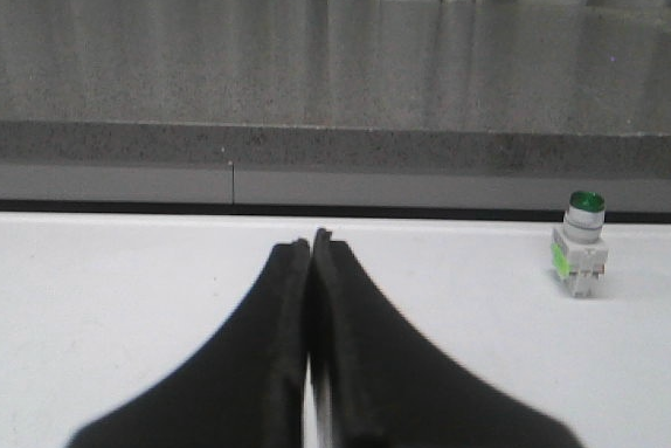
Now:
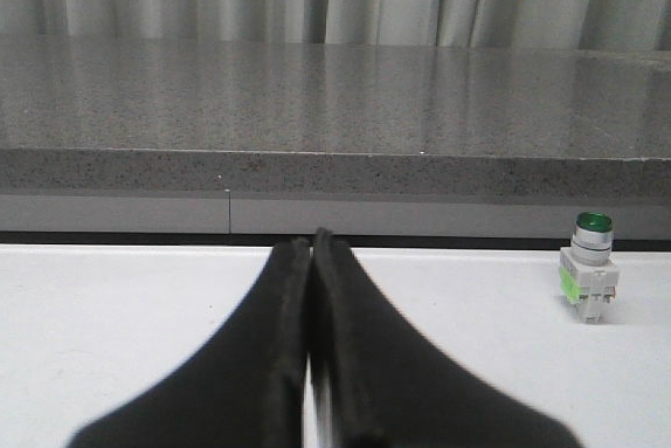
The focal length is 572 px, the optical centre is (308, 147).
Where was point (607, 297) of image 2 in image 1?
[595, 274]
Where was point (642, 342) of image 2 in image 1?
[626, 315]
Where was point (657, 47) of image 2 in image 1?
[667, 3]
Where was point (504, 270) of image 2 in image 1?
[498, 241]
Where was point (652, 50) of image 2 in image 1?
[661, 7]
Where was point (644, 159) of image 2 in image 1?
[640, 135]
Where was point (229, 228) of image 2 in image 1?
[233, 199]
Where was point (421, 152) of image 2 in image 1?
[421, 126]
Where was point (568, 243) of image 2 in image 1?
[561, 219]
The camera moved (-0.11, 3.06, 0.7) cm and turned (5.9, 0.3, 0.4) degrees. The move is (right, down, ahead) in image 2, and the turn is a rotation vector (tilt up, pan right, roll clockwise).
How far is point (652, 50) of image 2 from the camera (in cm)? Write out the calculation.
In image 1: (661, 7)
Lens distortion: small
With the camera's turn undone = (661, 7) rotated by (-5.9, -0.3, -0.4) degrees = (649, 66)
Parallax in y = 66 - 50 = 16 px
Pixels from centre = 66 - 147 = -81 px
Depth = (focal length · move down - pixels from centre · move ahead) / parallax = (572 · 3.06 - (-81) · 0.7) / 16 = (1750.32 - (-56.7)) / 16 = 1807.02 / 16 = 112.9 cm
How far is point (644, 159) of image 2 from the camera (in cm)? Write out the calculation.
In image 1: (640, 135)
Lens distortion: small
With the camera's turn undone = (640, 135) rotated by (-5.9, -0.3, -0.4) degrees = (637, 192)
Parallax in y = 192 - 159 = 33 px
Pixels from centre = 192 - 147 = 45 px
Depth = (focal length · move down - pixels from centre · move ahead) / parallax = (572 · 3.06 - 45 · 0.7) / 33 = (1750.32 - 31.5) / 33 = 1718.82 / 33 = 52.1 cm
